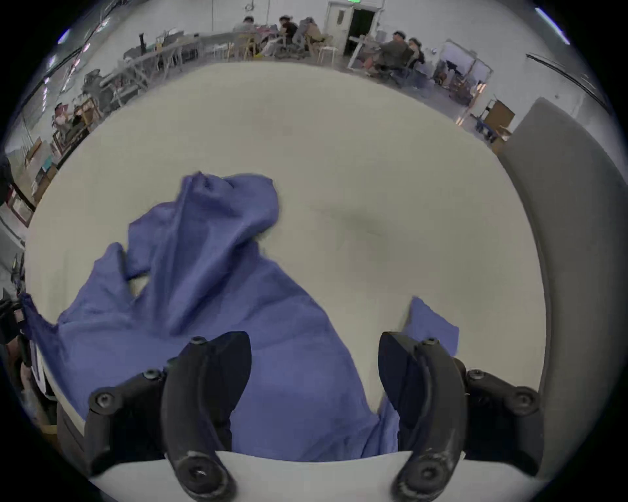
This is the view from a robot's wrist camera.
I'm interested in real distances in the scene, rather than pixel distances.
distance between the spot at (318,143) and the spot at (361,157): 11.3 centimetres.
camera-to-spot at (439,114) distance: 57.4 centimetres.
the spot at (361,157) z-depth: 41.5 centimetres.
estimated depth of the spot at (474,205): 43.4 centimetres.
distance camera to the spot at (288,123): 40.9 centimetres.
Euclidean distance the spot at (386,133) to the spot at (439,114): 49.6 centimetres.
